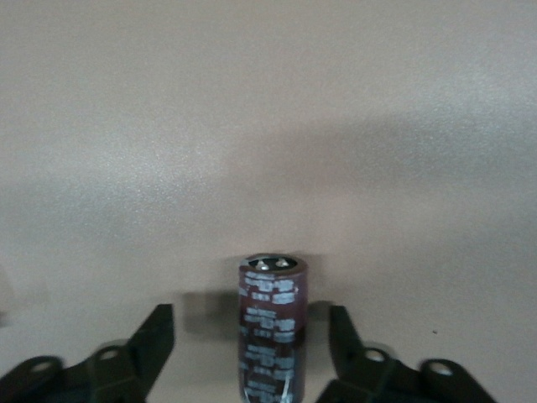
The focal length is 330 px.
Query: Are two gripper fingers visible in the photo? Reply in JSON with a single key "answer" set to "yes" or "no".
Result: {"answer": "yes"}
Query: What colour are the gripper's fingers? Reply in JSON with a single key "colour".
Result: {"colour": "black"}
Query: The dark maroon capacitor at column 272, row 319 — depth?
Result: 12.8 centimetres
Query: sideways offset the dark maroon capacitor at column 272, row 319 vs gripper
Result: right by 1.1 centimetres
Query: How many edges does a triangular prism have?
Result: Nine edges
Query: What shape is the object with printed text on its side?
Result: A cylinder
